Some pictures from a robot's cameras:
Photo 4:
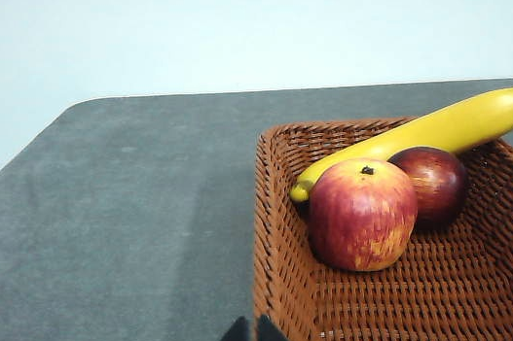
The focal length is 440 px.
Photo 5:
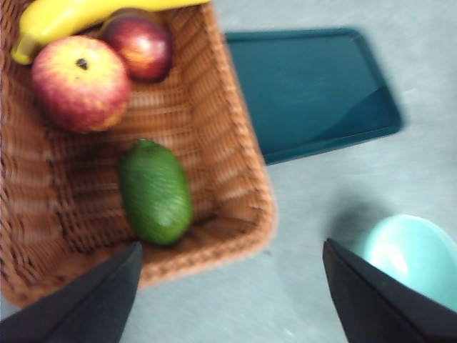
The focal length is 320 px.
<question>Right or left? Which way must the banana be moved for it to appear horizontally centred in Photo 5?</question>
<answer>right</answer>
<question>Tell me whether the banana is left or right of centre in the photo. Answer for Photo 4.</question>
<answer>right</answer>
